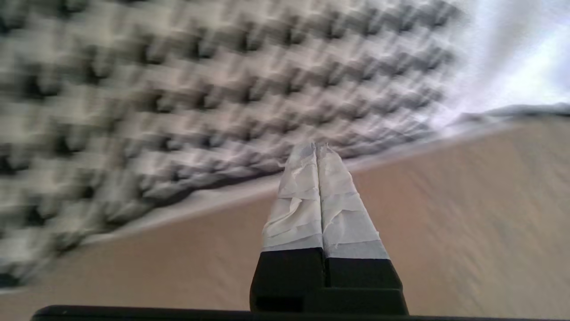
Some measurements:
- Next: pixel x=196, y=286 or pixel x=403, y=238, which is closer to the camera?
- pixel x=196, y=286
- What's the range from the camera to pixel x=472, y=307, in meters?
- 0.467 metres
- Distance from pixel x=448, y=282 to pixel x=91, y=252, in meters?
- 0.497 metres
